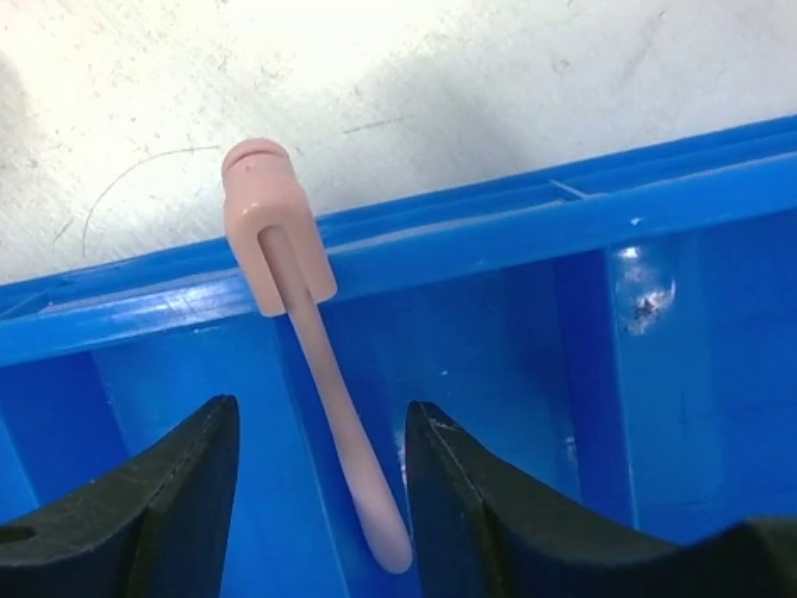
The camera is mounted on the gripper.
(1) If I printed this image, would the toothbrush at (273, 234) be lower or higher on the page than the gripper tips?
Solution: Higher
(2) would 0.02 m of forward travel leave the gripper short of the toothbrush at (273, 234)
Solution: No
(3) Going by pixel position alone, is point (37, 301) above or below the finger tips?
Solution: Above
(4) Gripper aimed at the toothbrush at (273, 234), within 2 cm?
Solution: No
